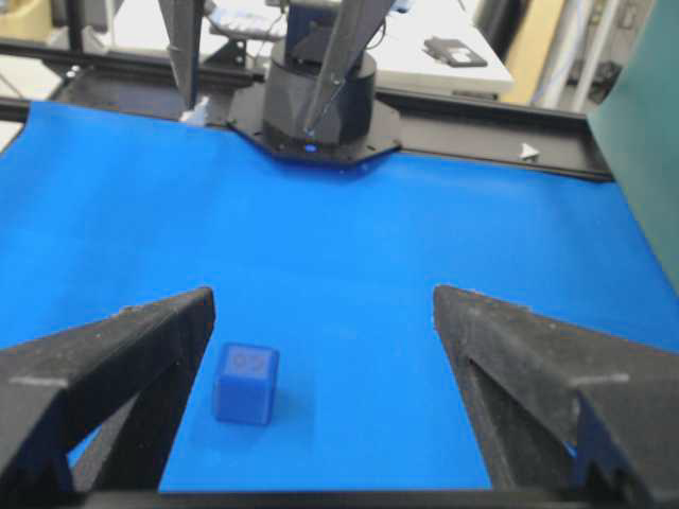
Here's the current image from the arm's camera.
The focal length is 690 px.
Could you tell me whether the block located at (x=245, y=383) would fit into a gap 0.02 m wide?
nope

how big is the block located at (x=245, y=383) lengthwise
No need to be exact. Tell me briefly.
Probably 0.05 m.

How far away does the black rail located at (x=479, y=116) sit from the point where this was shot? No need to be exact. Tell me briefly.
It's 0.92 m away.

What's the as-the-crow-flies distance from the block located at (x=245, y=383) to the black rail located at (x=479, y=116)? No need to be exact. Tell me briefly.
Approximately 0.60 m.

